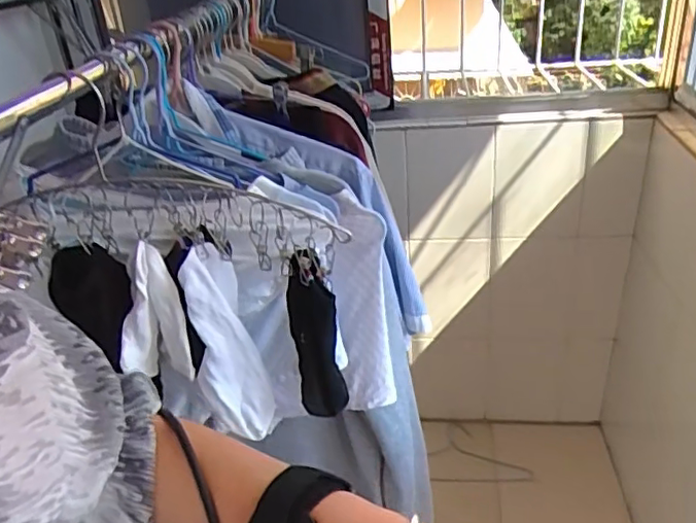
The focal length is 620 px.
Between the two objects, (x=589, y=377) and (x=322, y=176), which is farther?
(x=589, y=377)

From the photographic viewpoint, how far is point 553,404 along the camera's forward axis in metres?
1.635

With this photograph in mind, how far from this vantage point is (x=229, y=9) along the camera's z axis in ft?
3.107

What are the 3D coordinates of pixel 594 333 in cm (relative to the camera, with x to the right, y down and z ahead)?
(62.2, 18.1, 157.4)

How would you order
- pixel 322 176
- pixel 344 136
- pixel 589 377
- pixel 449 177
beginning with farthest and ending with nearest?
1. pixel 589 377
2. pixel 449 177
3. pixel 344 136
4. pixel 322 176

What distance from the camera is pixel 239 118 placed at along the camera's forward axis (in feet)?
2.473

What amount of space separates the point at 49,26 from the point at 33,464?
4.062 feet

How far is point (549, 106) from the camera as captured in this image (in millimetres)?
1322

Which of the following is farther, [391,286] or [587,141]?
[587,141]

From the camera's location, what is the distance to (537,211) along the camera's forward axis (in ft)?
4.665

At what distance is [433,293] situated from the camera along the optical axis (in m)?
1.555

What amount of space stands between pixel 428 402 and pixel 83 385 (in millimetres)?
1422

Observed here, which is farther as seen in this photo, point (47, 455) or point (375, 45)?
point (375, 45)

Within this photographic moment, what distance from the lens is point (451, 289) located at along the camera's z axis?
1537 mm

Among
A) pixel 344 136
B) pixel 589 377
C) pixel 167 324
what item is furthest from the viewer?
pixel 589 377

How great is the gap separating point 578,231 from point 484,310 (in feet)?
0.955

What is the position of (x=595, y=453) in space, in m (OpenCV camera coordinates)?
(0.624, 0.484, 1.572)

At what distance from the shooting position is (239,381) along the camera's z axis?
65.8 cm

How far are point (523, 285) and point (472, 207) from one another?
0.238 metres

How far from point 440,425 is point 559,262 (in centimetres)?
54.2

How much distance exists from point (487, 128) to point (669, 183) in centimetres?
39.7

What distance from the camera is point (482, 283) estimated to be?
59.59 inches

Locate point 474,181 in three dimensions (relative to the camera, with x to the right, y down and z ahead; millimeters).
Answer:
(288, -182, 1424)
